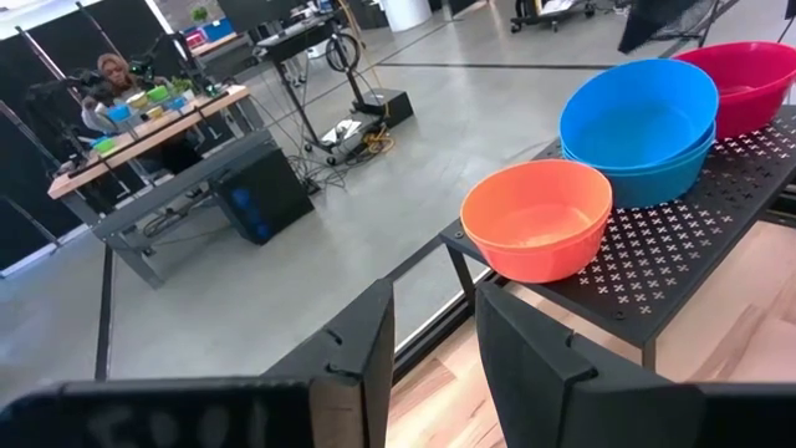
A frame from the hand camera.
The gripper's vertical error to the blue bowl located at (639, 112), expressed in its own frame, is 3 cm up.
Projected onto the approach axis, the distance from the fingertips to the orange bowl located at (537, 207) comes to 27 cm.
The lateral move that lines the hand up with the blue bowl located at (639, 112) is 22 cm to the right.
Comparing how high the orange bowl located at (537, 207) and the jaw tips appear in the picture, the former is higher.
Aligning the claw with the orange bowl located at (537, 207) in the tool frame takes 12 cm to the right and 6 cm down.
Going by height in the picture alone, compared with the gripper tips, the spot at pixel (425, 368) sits lower.
